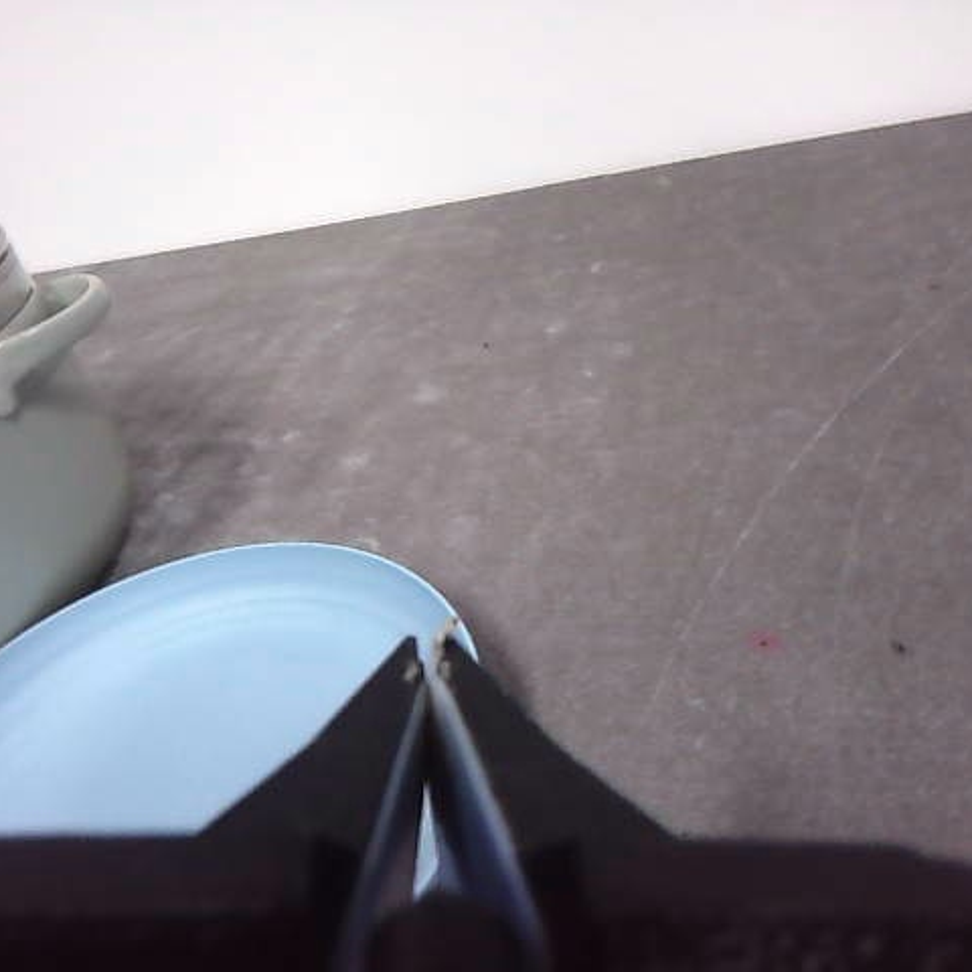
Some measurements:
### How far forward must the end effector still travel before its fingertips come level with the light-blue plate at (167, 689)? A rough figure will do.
~6 in.

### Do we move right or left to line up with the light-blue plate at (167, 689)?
Left.

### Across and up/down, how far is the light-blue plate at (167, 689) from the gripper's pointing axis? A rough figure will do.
Left by 4 in, down by 4 in.

